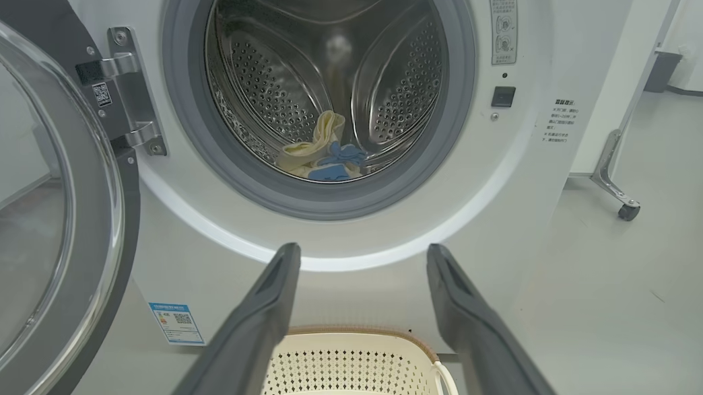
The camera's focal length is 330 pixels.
> depth check: point (550, 363) beyond point (2, 73)?
Yep.
> Tell me: point (626, 313) or the open door at (14, 227), which is nearer the camera?
The open door at (14, 227).
> Find the distance between point (576, 59) and the camera. [inches]
About 12 inches.
> Give the depth of point (661, 125) relative to the camera. [inches]
About 74 inches.
> which one is more distant point (157, 70) or point (650, 17)
Point (650, 17).
